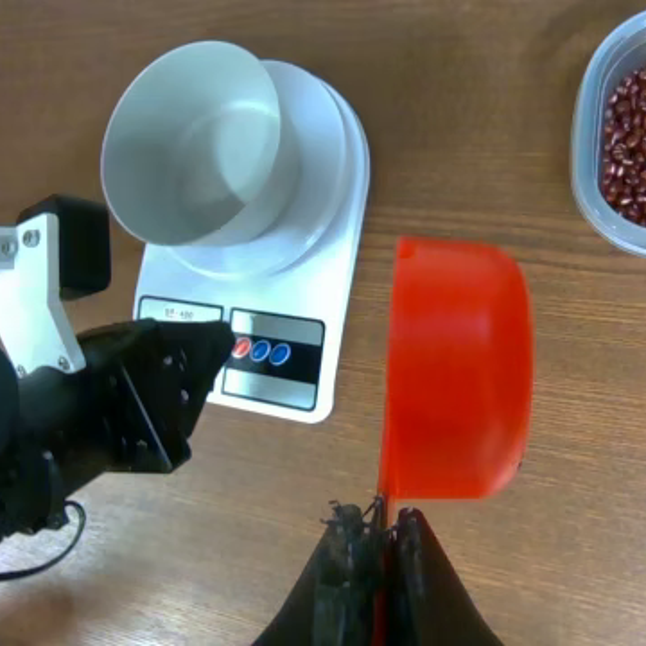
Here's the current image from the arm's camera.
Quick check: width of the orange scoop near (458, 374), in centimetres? 2.5 centimetres
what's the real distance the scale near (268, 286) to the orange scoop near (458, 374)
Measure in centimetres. 28.7 centimetres
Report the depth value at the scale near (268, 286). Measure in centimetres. 36.6 centimetres
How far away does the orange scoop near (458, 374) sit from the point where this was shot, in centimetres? 9.4 centimetres
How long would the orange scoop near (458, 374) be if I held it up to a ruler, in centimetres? 4.5 centimetres
